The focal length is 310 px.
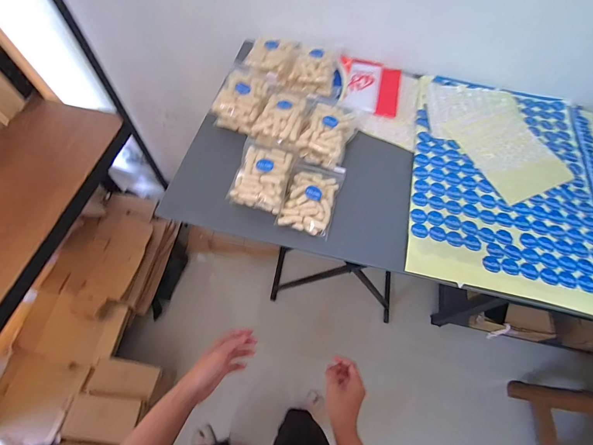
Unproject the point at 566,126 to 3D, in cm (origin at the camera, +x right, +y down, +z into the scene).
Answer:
(58.8, -21.0, 66.9)

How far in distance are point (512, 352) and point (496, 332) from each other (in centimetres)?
19.0

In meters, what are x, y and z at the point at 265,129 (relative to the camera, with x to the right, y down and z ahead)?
(-0.058, -0.169, 0.557)

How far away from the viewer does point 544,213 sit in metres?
0.552

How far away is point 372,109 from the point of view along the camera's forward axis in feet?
2.127

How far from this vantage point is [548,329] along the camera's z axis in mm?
1096

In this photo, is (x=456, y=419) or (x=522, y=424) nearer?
(x=522, y=424)

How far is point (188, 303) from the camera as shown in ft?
5.121

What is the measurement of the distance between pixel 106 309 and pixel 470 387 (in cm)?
154.3

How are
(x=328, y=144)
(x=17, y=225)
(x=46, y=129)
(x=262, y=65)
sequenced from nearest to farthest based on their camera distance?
(x=328, y=144) < (x=262, y=65) < (x=17, y=225) < (x=46, y=129)

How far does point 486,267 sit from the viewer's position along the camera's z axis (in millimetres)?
495

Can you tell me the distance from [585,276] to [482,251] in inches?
6.56

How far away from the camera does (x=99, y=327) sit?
110.0cm

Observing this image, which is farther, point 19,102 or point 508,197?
point 19,102

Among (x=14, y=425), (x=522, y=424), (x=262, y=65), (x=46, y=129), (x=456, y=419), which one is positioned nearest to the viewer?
(x=262, y=65)

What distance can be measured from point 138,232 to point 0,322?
591 mm

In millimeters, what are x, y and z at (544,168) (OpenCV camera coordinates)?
(478, -104, 592)

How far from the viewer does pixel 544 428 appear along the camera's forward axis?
115.1cm

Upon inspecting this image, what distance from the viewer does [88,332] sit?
3.641 ft

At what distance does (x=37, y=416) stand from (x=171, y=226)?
2.507 feet

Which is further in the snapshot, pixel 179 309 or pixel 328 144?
pixel 179 309

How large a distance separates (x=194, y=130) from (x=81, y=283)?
73.6 cm

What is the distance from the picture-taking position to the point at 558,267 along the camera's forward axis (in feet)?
1.659
